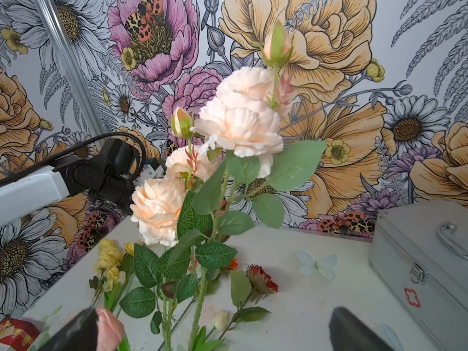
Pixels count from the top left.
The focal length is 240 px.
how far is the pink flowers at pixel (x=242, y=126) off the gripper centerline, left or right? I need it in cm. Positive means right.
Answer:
+1.9
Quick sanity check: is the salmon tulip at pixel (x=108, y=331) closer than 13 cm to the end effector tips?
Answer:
no
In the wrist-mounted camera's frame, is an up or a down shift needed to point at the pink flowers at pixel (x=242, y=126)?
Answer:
up
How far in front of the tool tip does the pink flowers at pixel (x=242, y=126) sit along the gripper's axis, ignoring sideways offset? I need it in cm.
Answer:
10.5
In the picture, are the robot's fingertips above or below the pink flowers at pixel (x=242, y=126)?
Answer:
below
